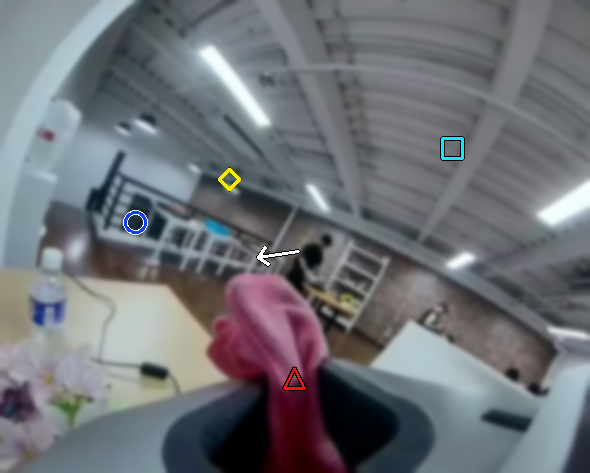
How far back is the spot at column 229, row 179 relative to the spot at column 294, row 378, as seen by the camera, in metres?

Approximately 5.58m.

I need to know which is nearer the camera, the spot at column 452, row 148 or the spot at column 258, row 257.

That's the spot at column 452, row 148.

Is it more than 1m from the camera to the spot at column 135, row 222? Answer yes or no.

Yes.

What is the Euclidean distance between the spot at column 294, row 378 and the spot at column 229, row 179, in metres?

Best guess: 6.17m.

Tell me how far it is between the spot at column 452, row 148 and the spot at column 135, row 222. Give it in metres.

Estimated: 5.03m.

